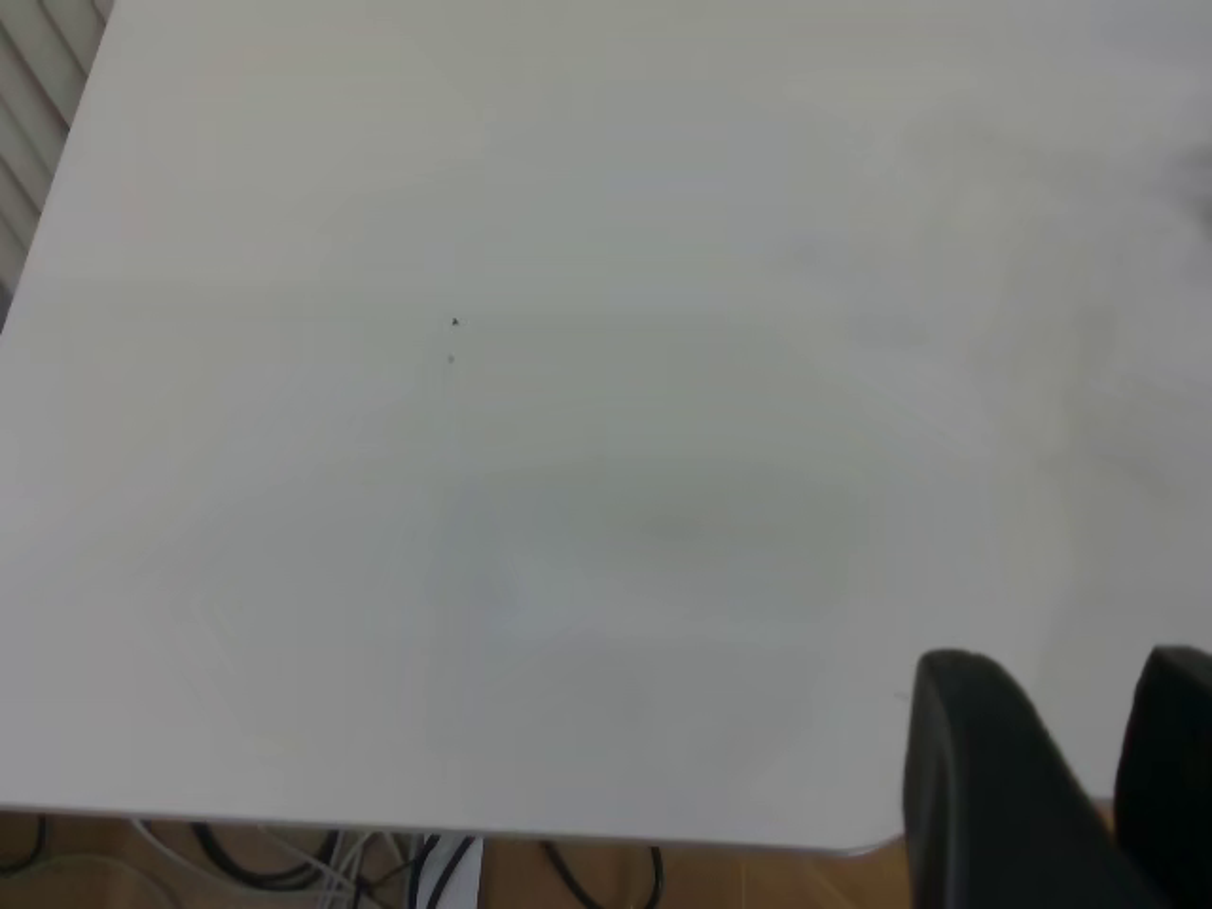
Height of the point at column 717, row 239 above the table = 0.0 centimetres
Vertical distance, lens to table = 46.5 centimetres
